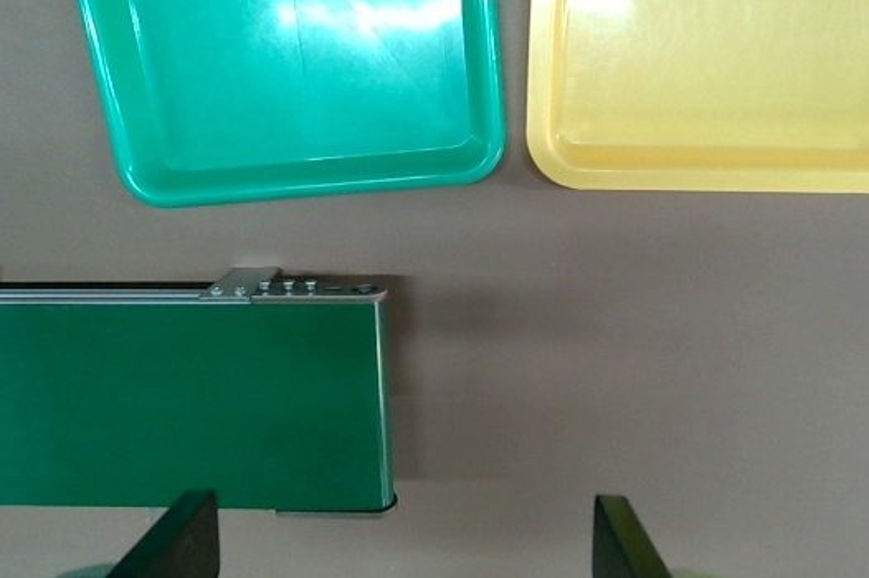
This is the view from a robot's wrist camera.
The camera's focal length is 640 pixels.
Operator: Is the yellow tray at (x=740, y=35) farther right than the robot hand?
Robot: yep
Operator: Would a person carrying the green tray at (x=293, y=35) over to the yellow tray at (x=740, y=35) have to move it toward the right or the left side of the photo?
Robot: right
